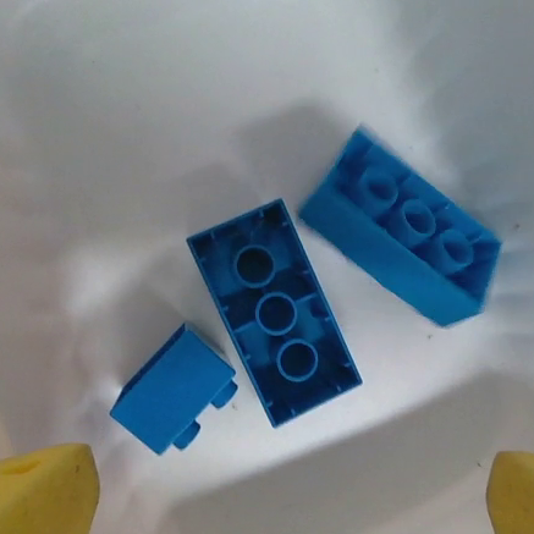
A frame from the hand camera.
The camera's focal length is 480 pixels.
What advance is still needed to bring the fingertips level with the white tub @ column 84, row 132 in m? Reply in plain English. The along-axis distance from the fingertips to the white tub works out to 0.087 m.
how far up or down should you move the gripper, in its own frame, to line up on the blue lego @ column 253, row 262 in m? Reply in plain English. In the gripper's frame, the blue lego @ column 253, row 262's up/down displacement from the approach line is 0.017 m up.
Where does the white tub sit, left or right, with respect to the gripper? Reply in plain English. To bring the tool in line with the white tub, nudge it left.
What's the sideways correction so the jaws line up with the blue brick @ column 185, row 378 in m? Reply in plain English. Laterally, the blue brick @ column 185, row 378 lies away from the gripper tips by 0.030 m left.
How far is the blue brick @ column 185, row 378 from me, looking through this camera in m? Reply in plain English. The camera sees the blue brick @ column 185, row 378 at a depth of 0.133 m.
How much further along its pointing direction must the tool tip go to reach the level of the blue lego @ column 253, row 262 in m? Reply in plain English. Along where the gripper points, the separation between its tips and the blue lego @ column 253, row 262 is 0.066 m.
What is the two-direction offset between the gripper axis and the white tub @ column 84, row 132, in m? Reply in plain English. To line the gripper up with the white tub @ column 84, row 132 in its own frame, it should move 0.066 m left and 0.052 m up.
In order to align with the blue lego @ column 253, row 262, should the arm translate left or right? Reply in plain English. In the photo, the blue lego @ column 253, row 262 is found to the left of the gripper.
